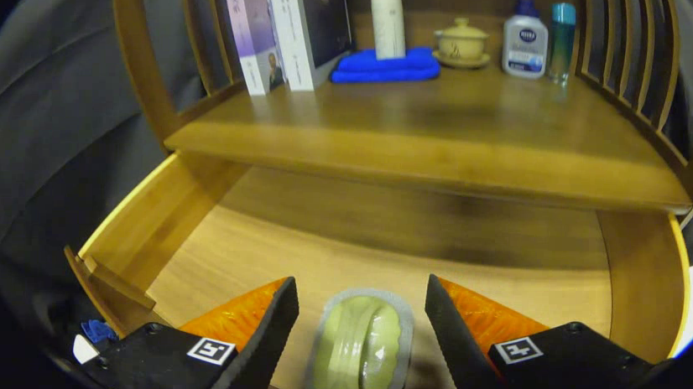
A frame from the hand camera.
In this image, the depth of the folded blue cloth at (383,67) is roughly 30.2 cm.
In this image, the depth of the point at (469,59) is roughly 30.1 cm.
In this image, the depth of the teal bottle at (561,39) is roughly 22.0 cm.
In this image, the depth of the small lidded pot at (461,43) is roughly 28.6 cm.
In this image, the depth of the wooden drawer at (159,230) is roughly 27.3 cm.
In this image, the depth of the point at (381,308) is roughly 18.3 cm.
